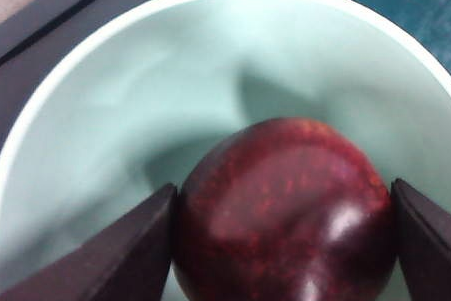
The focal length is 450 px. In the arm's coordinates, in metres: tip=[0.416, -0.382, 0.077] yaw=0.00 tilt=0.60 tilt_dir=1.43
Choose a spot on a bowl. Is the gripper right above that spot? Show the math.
Bowl: at (209, 60)
Going straight down, the gripper lands at: (290, 194)
Gap right in the picture ≈ -0.024 m
Gap up in the picture ≈ 0.040 m
Picture right, in the arm's axes = (cos(yaw), sin(yaw)) = (cos(0.00), sin(0.00)) = (1.000, 0.000)
Picture up, in the arm's axes = (-sin(yaw), cos(yaw)) = (0.000, 1.000)
Move = gap right × picture right + gap up × picture up = -0.024 × (1.000, 0.000) + 0.040 × (0.000, 1.000) = (-0.024, 0.040) m
Target = tip + move = (0.416, -0.382) + (-0.024, 0.040) = (0.392, -0.342) m
Distance to move = √((-0.024)² + 0.040²) = 0.047 m
Lined up (within 0.02 m)? 0.047 ≥ 0.02, so no
